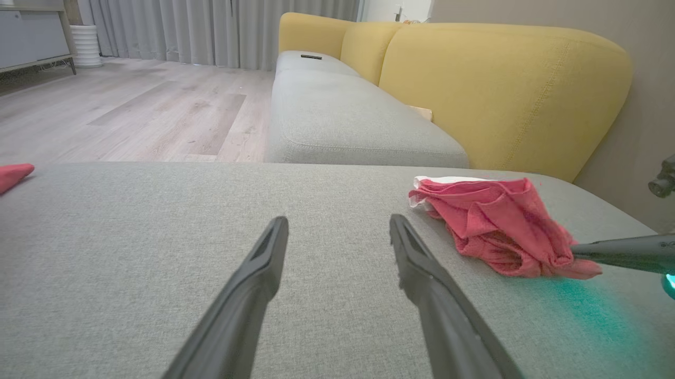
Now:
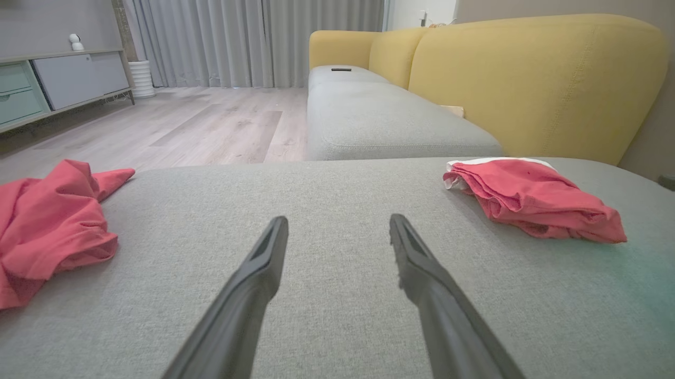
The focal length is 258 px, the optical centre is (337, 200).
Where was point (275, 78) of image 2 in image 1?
[241, 58]
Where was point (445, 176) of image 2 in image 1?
[410, 193]
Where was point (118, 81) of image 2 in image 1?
[57, 46]
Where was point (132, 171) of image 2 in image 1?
[29, 168]
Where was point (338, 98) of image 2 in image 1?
[304, 88]
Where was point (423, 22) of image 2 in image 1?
[397, 16]
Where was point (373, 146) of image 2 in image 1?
[337, 147]
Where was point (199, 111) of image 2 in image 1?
[151, 88]
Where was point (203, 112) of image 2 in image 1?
[155, 89]
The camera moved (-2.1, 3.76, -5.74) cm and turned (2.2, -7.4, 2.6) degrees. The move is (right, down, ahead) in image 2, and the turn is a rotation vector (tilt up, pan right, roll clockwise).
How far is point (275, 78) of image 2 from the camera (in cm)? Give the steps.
Same point in image 1: (241, 58)
Lens distortion: small
Corrected for the turn = (241, 58) rotated by (-2.2, 7.4, -2.6) degrees = (273, 79)
Parallax in x = 273 − 275 = -2 px, too small to triangulate
Estimated depth ≈ 354.4 cm
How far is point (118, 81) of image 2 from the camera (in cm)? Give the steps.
Same point in image 1: (57, 46)
Lens distortion: too large to triangulate
Estimated depth ≈ 227.5 cm
